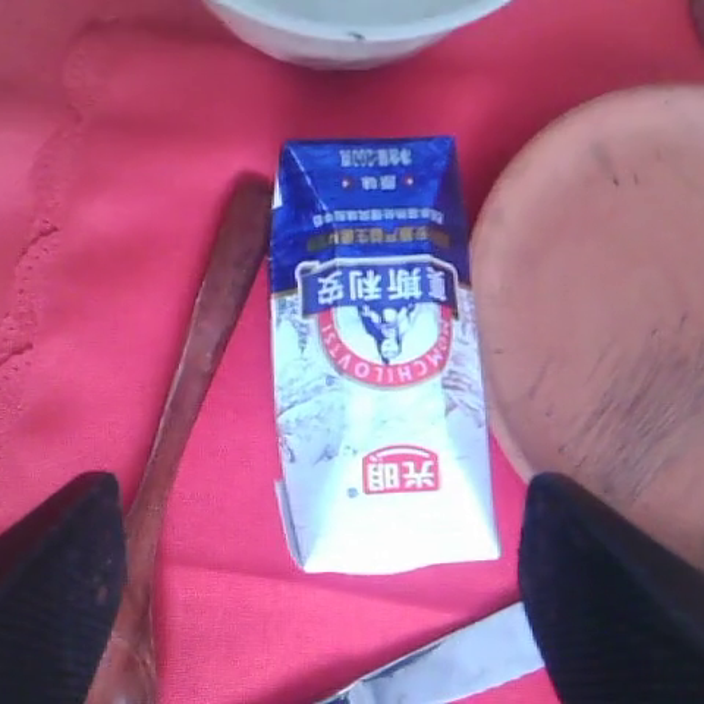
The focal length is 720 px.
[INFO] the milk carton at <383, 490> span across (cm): 5.0
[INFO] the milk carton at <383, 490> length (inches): 4.0
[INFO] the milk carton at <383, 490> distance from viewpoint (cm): 15.6
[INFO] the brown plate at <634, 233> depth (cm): 22.1
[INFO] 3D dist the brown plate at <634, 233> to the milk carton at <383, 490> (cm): 12.2
